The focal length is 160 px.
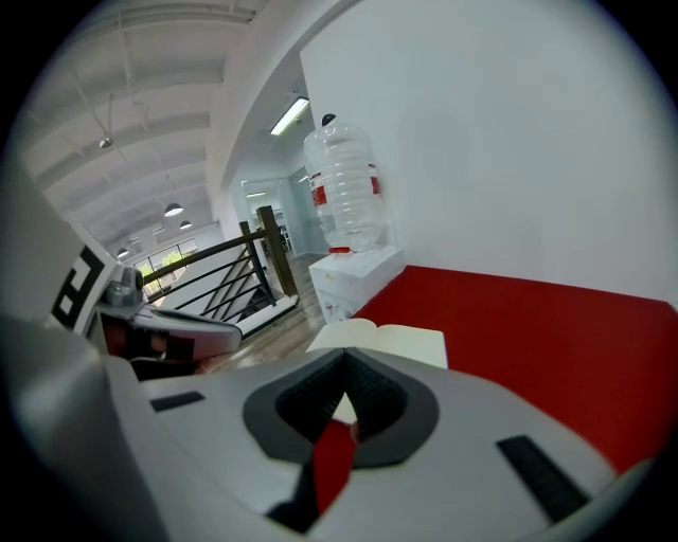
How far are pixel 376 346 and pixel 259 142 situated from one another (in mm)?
4895

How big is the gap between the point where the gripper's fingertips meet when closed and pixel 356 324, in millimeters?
266

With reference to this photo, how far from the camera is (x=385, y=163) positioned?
0.533 m

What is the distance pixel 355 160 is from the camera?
441 mm

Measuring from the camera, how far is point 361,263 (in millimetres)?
535

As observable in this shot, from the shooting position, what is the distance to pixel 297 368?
7.2cm

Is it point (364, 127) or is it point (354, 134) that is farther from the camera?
point (364, 127)

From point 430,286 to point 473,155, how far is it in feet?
1.419

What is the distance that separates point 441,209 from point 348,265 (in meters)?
0.377

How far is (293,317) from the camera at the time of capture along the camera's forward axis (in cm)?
190.0

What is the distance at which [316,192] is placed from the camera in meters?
0.498

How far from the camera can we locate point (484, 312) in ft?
1.010

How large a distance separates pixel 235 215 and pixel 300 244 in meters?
2.070

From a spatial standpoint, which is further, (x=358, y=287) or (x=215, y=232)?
(x=215, y=232)

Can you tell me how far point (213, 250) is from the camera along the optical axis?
137.6 centimetres

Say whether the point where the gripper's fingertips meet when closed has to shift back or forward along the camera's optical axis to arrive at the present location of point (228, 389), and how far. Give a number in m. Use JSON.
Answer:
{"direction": "back", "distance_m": 0.060}

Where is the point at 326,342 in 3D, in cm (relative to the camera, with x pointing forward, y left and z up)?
(34.2, 3.4, -16.3)

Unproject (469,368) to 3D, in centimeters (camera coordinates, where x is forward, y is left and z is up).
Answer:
(20.8, -22.3, -17.3)

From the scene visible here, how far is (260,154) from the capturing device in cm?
331.7

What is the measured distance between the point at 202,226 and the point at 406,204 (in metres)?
6.373

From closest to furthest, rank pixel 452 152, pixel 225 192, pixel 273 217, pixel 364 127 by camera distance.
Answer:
1. pixel 452 152
2. pixel 364 127
3. pixel 273 217
4. pixel 225 192

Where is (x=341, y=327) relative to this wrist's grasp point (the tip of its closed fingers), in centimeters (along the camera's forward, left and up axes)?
(26.3, -0.6, -8.4)

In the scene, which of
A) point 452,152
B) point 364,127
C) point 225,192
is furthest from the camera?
point 225,192

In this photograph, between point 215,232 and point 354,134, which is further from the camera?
point 215,232

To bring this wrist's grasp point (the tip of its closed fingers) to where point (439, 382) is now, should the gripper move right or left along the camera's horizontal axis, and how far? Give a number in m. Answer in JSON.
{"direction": "right", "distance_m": 0.048}

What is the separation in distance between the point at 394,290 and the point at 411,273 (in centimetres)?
13.0

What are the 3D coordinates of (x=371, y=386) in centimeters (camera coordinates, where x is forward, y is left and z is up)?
(7.3, -1.5, -6.2)
